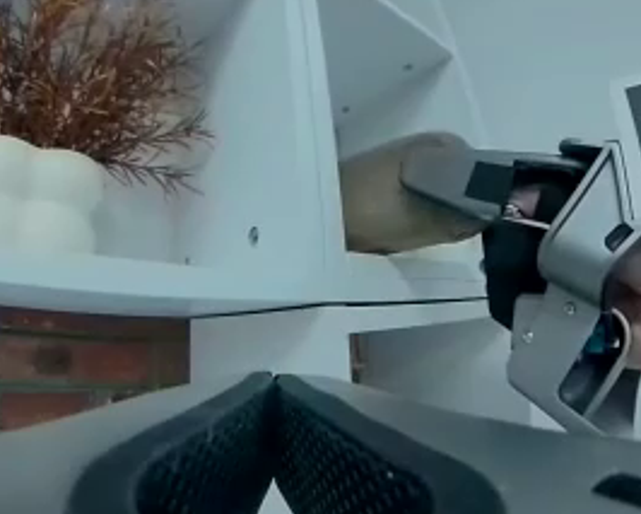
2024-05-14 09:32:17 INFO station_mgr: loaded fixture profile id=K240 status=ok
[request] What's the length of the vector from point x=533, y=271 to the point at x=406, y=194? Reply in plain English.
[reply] 8.8 centimetres or so.
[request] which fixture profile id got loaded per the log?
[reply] K240
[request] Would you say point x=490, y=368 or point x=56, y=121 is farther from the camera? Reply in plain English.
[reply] The more distant is point x=490, y=368.
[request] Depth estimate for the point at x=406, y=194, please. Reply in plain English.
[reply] Approximately 22.6 centimetres.
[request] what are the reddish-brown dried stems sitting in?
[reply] a white rounded vase
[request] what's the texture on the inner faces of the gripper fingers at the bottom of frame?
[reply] small raised bumps in a grid
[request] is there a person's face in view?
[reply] no
